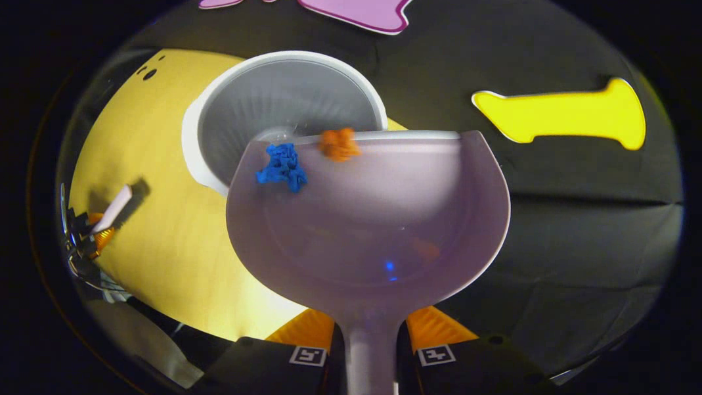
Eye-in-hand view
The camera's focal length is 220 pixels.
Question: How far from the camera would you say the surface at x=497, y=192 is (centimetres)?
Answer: 12.9 centimetres

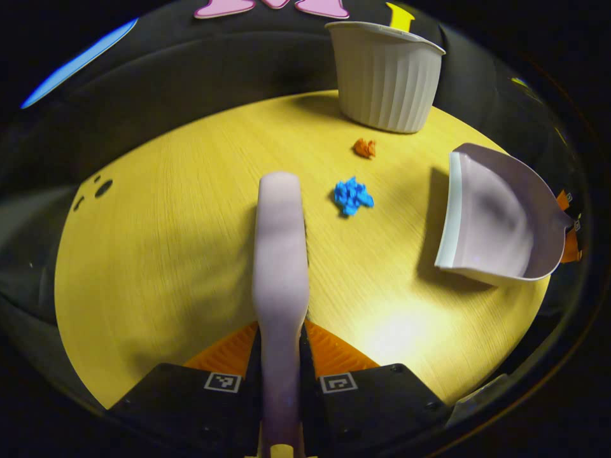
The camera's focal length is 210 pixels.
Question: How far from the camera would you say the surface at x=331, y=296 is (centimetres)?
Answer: 16.2 centimetres

